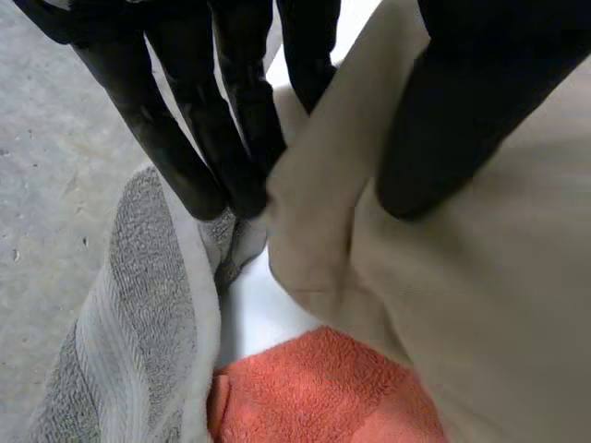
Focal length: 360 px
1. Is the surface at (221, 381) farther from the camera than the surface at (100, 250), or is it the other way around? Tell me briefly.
The surface at (100, 250), by depth.
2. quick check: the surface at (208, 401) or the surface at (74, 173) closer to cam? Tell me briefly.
Looks like the surface at (208, 401).
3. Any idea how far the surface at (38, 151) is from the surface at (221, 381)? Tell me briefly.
Roughly 0.363 m.
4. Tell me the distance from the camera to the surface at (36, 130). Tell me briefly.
Maybe 0.400 m.
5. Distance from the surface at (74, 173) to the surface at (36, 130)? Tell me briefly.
I'd say 0.057 m.
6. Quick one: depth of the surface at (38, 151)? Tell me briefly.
Looks like 0.400 m.
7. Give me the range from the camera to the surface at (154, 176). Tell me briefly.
The camera is 0.259 m from the surface at (154, 176).
